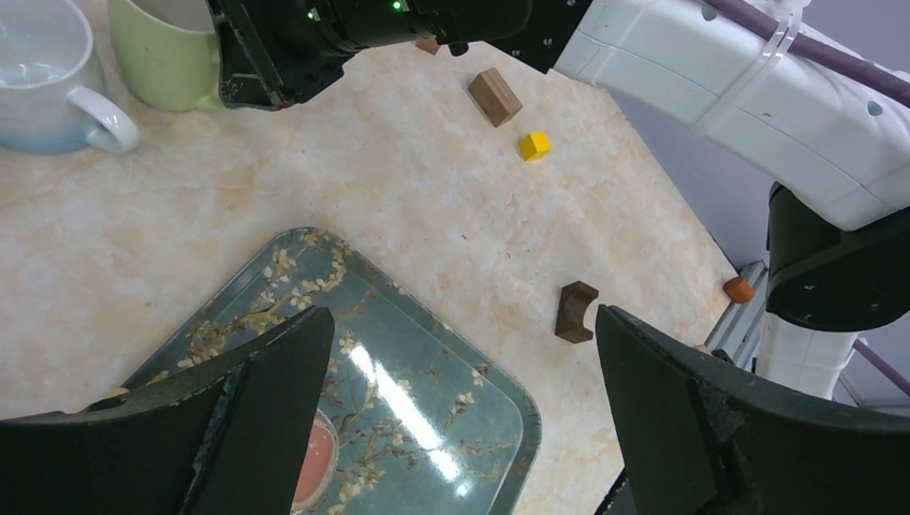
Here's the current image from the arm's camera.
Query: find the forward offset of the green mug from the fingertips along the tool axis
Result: 232 millimeters forward.
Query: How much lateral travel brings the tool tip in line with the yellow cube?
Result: 88 millimeters to the right, approximately.
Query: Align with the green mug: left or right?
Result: left
